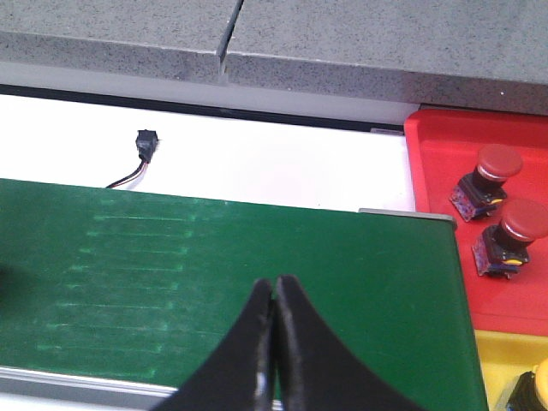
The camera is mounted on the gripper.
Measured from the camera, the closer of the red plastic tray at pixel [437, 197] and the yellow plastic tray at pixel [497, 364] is the yellow plastic tray.
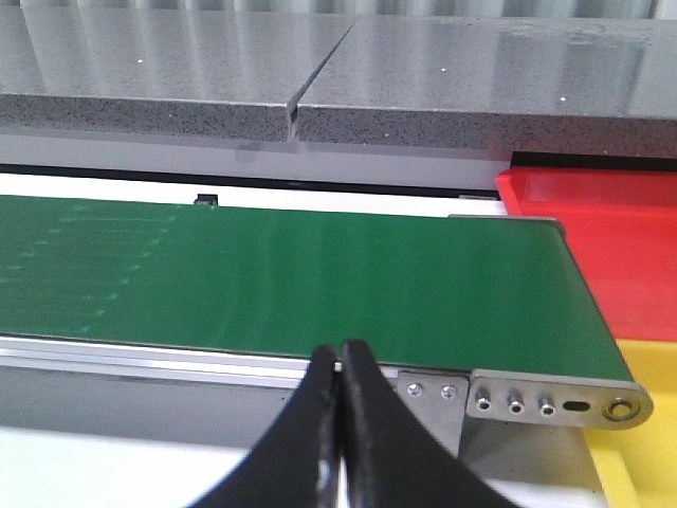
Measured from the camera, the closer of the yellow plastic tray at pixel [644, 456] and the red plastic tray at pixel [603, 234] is the yellow plastic tray.
